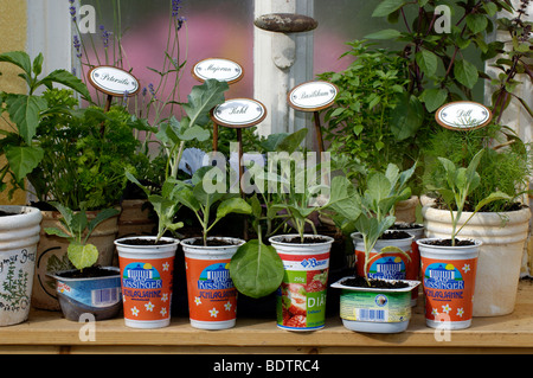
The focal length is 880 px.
For a two-finger grasp, how wide is the white oval plant marker at (314, 102)? Give it in inches. Number only.
2.3
Is the green leafy shrub behind pots at (374, 109)'s width under 5in? Return a boolean.
false
need width of the leafy green herb at (374, 207)
Give it in inches. Number only.
4.1
From the image, estimate how long the seedling with green leaves at (278, 215) really is. Give it in inches. Number only.
8.2
wondering how long the plastic container with strawberry label is
Give it in inches. Number only.
4.0
Between the green leafy shrub behind pots at (374, 109) and the plastic container with strawberry label, which is further from where the shot was taken?
green leafy shrub behind pots
